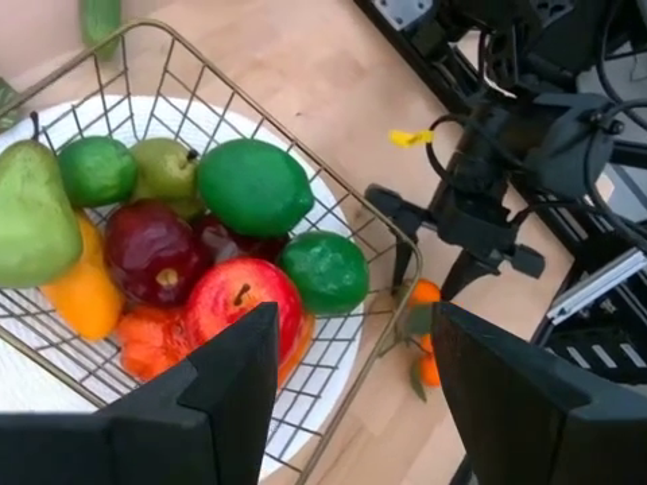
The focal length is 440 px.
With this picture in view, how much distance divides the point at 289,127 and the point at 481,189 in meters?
0.215

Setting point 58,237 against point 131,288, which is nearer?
point 58,237

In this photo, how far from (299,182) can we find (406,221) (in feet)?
0.478

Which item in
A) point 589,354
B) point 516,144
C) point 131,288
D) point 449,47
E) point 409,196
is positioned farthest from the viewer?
point 589,354

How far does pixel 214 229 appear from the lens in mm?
339

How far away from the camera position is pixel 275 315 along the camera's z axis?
0.319 feet

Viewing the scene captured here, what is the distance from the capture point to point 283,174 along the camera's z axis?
302 millimetres

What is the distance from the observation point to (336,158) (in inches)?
19.43

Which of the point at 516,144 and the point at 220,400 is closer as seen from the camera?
the point at 220,400

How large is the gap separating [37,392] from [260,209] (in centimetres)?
21.8

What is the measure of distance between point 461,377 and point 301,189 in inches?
9.26

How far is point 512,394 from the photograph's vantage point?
0.069m

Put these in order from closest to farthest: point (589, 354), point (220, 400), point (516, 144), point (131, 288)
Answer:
1. point (220, 400)
2. point (131, 288)
3. point (516, 144)
4. point (589, 354)

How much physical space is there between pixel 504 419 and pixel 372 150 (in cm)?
46.8

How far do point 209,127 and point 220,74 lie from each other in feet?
0.424

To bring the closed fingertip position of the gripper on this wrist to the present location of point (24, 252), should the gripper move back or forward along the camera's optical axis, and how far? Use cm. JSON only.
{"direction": "forward", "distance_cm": 13.1}

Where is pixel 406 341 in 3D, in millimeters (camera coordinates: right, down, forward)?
(88, 105, 464)

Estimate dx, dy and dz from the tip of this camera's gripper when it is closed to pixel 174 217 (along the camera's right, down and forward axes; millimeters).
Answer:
(-111, -37, 191)

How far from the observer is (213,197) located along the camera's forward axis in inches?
12.01

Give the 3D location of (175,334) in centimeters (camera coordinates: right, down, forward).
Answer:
(-10.6, 6.6, 30.9)

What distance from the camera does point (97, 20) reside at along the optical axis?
15.24 inches

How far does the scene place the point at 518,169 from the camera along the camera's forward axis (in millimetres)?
366

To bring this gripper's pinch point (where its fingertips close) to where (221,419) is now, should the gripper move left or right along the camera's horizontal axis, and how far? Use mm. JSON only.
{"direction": "left", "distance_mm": 22}

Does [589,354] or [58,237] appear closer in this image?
[58,237]

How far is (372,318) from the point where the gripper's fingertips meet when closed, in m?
0.354

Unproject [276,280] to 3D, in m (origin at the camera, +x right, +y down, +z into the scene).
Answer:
(-0.031, 0.025, 0.286)

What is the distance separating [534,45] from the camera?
14.33 inches
